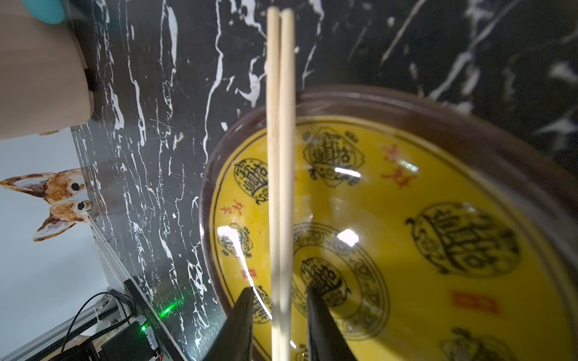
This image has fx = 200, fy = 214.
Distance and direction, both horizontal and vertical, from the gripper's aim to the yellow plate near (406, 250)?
Right by 3.6 cm, up by 4.0 cm.
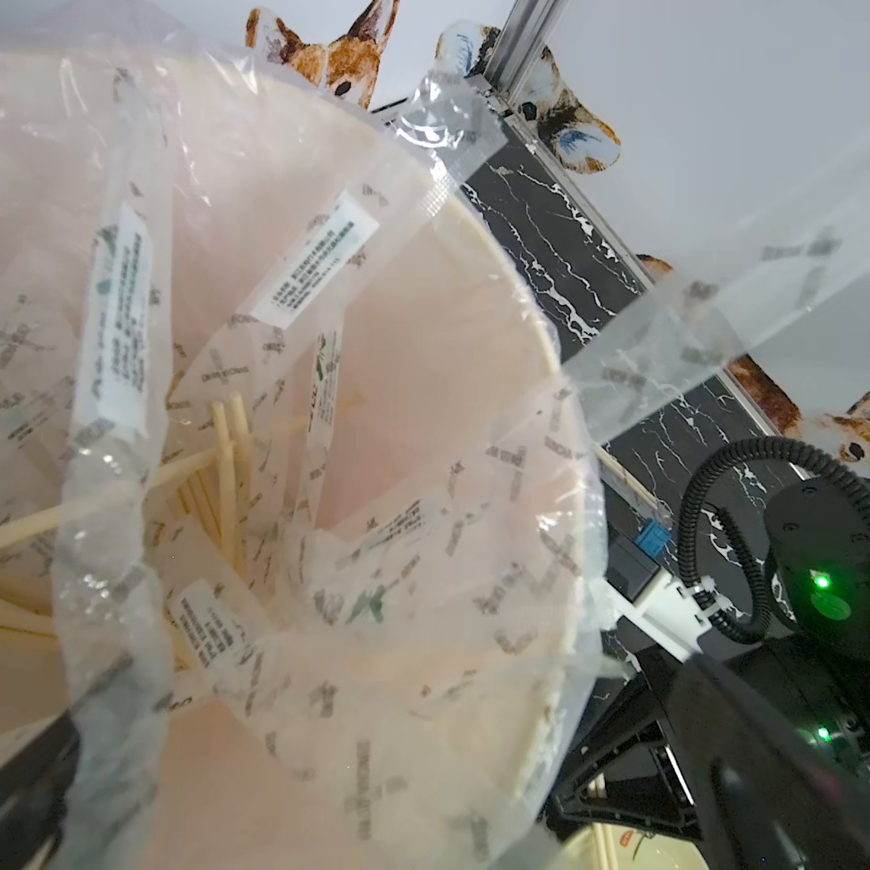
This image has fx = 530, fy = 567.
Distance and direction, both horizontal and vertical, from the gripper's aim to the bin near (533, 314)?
Right by 3.0 cm, up by 4.0 cm.
